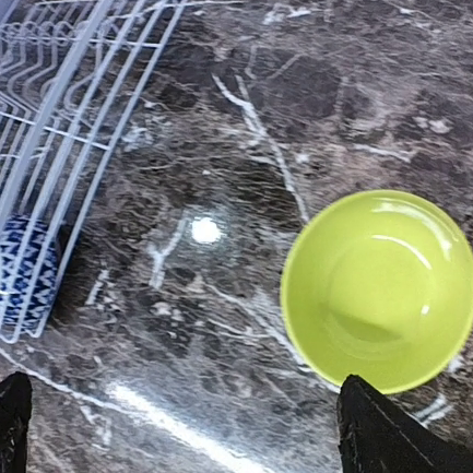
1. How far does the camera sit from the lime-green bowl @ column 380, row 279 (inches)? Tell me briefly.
Estimated at 8.4 inches.
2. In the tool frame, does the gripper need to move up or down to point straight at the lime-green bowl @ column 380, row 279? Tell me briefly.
You'd move down.
